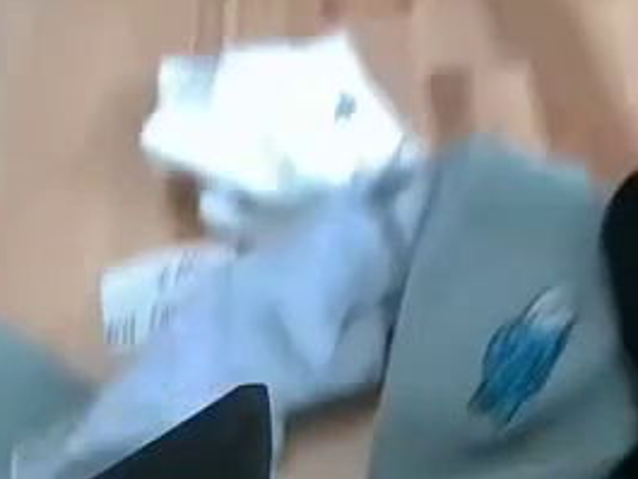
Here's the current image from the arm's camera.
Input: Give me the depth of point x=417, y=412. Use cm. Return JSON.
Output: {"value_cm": 22.1}
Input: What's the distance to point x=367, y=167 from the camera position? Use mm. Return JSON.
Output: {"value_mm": 279}
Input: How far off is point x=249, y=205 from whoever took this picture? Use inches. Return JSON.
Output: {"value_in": 11.2}
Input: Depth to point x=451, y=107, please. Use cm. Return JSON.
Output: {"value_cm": 32.3}
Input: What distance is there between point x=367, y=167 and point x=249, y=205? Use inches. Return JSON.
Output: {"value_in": 1.7}
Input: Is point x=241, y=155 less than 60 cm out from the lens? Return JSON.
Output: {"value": true}
